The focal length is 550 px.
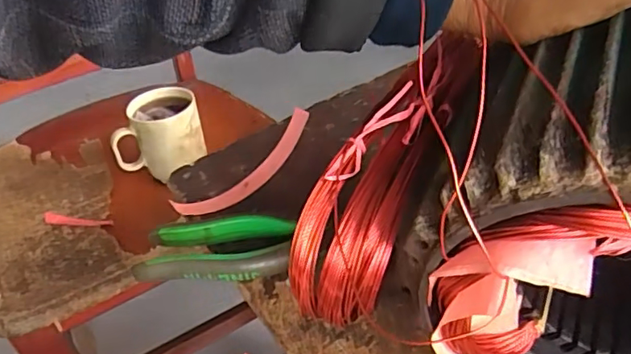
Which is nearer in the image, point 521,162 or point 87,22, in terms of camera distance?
point 521,162

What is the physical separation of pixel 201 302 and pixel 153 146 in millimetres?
470

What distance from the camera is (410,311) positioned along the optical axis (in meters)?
0.341

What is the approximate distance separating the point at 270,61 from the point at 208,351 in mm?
935

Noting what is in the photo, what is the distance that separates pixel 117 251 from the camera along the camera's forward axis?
25.15 inches

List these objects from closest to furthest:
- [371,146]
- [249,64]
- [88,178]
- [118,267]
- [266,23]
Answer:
[266,23], [371,146], [118,267], [88,178], [249,64]

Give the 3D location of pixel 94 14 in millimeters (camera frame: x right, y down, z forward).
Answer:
(-99, -73, 248)

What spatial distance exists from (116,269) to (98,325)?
484 millimetres

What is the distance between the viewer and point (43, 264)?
63.2 cm

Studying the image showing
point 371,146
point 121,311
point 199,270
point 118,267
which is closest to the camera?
point 371,146

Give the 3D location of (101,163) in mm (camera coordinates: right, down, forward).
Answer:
(-299, -19, 775)

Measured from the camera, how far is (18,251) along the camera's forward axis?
651 mm

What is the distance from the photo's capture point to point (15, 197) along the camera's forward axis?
73.9 centimetres

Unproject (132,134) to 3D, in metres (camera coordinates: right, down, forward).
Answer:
(-0.225, -0.052, 0.680)

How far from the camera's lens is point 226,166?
470 millimetres

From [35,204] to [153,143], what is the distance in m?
0.187

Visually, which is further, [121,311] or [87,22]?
[121,311]

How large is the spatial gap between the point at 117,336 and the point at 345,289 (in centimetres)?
87.1

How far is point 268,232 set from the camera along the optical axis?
1.294 ft

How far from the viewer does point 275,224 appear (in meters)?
0.389

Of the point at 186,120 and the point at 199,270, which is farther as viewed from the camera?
the point at 186,120

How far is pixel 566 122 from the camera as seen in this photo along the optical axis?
0.606ft

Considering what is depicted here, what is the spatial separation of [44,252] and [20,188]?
0.156 metres
